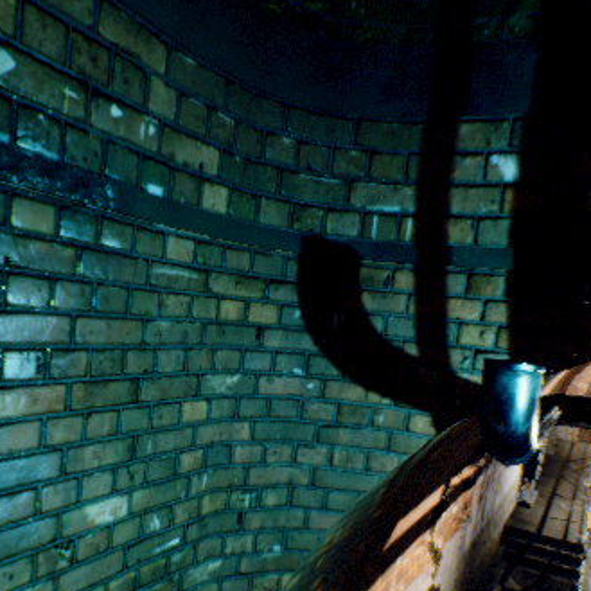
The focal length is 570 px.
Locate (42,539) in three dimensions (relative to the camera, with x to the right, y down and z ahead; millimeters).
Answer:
(-700, 674, 1461)

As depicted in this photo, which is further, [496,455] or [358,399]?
[358,399]

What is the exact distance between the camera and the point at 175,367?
192cm

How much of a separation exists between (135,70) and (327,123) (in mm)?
860

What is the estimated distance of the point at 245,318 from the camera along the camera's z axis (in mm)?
2184

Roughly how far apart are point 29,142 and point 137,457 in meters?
0.98

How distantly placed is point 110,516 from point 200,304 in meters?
0.77

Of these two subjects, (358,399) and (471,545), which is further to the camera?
(471,545)

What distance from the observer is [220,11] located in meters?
1.99

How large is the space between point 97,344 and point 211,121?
0.87 meters

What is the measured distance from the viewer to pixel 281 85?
2.23m

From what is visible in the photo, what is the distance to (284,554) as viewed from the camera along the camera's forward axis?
2284 millimetres

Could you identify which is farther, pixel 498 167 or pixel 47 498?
pixel 498 167

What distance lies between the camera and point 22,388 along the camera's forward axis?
1397 mm

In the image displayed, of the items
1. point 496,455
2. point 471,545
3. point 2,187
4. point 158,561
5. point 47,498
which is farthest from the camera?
point 471,545

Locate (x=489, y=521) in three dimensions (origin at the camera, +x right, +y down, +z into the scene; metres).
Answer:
(3.18, 3.79, 9.36)

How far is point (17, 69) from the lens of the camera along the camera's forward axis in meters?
1.37

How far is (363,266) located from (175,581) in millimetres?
1398

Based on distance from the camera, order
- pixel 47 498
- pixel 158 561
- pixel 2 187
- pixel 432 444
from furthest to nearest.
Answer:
pixel 432 444 → pixel 158 561 → pixel 47 498 → pixel 2 187

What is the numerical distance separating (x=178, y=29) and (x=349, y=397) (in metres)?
1.43

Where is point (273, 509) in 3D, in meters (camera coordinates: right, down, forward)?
(-0.09, 0.88, 2.26)

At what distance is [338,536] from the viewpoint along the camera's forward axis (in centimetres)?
265

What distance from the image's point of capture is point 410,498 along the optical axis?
407cm
